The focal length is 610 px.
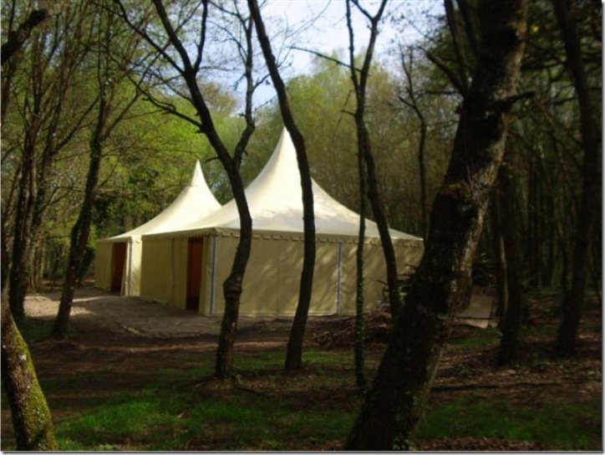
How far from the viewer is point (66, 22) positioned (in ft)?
32.5

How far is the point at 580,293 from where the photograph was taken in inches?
243

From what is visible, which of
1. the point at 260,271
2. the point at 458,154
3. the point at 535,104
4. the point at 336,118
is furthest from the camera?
the point at 336,118

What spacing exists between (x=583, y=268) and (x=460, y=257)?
138 inches

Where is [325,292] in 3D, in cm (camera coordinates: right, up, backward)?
(57, -161, -1507)

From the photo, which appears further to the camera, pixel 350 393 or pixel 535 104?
pixel 535 104

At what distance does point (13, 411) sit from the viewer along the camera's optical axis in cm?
353

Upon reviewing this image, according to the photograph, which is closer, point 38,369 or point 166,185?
point 38,369

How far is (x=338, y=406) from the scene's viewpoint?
559 centimetres

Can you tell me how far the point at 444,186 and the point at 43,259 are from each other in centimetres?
2807

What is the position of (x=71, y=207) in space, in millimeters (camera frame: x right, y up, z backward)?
(-6428, 546, -16891)

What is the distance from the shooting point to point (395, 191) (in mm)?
21062

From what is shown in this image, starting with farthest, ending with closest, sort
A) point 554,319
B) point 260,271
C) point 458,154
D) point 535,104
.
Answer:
point 260,271
point 554,319
point 535,104
point 458,154

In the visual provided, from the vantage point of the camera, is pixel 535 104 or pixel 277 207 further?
pixel 277 207

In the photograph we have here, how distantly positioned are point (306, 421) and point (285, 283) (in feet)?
31.5

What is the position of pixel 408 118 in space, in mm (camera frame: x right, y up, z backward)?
(3175, 3275, -18234)

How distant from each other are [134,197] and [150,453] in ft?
36.3

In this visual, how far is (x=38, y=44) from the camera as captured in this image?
1006 centimetres

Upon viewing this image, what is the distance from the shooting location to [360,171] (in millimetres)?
6422

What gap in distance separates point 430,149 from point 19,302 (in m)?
12.6

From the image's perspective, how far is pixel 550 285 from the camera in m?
15.6

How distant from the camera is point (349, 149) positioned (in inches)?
904

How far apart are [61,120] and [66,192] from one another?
2.11 meters
